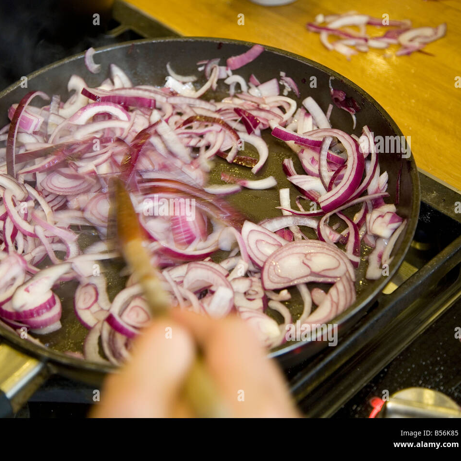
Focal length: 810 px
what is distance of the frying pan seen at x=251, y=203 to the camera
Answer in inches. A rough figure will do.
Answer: 20
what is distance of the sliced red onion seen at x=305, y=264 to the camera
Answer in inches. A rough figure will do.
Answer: 18
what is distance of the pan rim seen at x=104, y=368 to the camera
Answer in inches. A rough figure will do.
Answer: 15
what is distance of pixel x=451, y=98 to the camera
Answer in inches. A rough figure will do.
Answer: 23
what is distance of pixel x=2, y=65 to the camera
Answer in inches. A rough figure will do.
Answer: 22
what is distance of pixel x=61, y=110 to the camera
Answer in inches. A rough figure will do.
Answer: 22
